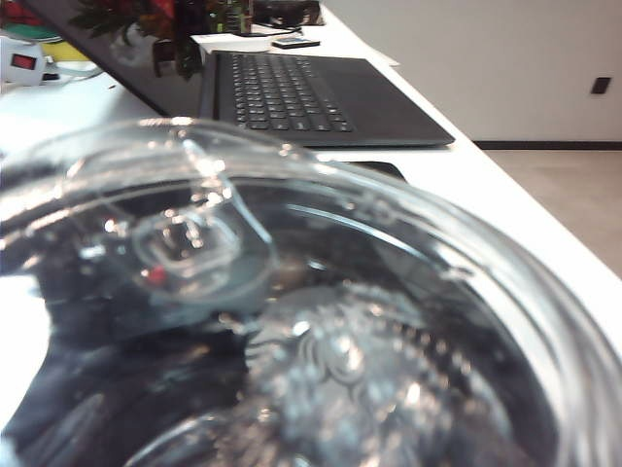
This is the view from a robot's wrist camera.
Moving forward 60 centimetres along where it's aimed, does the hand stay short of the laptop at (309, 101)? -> no
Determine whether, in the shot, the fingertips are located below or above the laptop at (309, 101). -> below
